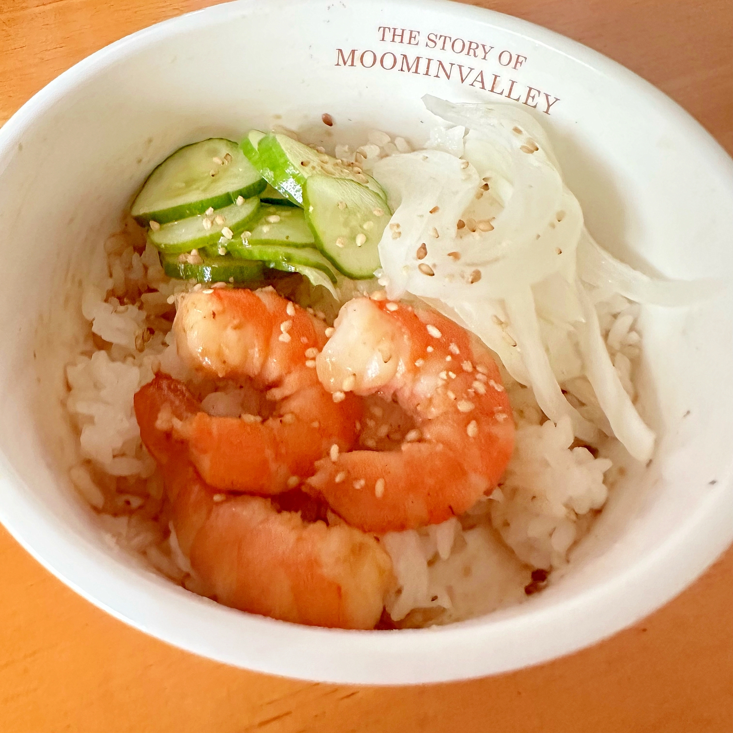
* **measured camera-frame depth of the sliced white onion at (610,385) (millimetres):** 201
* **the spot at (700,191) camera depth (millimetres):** 192
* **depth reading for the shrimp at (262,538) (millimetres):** 171
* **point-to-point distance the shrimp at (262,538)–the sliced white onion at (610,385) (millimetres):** 80
